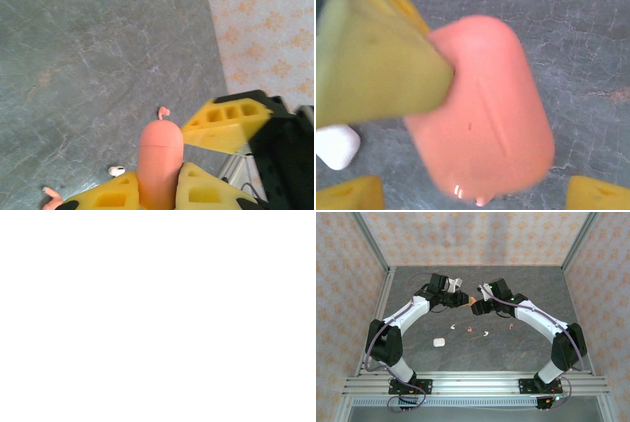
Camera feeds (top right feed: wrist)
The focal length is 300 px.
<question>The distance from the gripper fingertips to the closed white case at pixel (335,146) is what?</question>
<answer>about 26.6 centimetres</answer>
